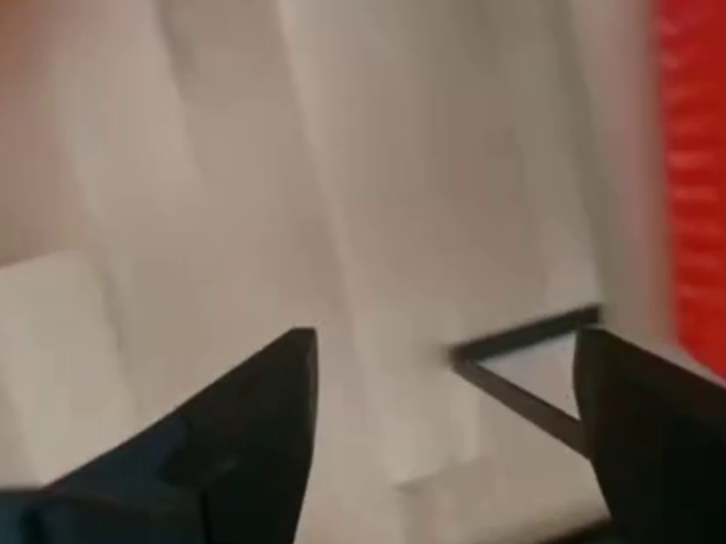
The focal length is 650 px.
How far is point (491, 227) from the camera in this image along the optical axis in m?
0.302

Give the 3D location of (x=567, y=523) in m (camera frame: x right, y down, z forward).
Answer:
(0.103, 0.127, 0.326)

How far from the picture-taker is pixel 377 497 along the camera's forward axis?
0.988ft

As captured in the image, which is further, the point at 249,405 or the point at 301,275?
the point at 301,275

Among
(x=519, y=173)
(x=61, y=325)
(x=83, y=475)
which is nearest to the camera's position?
(x=83, y=475)

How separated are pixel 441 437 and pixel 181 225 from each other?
15.3 centimetres

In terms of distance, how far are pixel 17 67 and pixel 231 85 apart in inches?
3.20

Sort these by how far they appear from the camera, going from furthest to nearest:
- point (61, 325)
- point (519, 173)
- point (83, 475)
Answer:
point (519, 173), point (61, 325), point (83, 475)

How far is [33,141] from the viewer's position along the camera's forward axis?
254mm

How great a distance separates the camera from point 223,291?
0.276 m

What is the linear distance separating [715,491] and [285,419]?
0.053m

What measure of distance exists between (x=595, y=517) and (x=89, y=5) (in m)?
0.332

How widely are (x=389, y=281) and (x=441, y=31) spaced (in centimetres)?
11.4

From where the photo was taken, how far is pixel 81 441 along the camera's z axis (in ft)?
0.878

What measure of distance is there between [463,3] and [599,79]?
7.7cm

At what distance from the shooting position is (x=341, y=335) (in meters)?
0.290

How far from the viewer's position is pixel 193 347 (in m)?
0.275

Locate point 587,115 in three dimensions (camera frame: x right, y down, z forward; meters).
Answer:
(0.108, -0.076, 0.309)

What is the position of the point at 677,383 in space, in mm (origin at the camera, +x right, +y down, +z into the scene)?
(42, 15, 86)

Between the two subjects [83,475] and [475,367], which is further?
[475,367]

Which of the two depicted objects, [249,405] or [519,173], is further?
[519,173]

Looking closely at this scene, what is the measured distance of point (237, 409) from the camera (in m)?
0.078

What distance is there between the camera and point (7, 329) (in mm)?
257
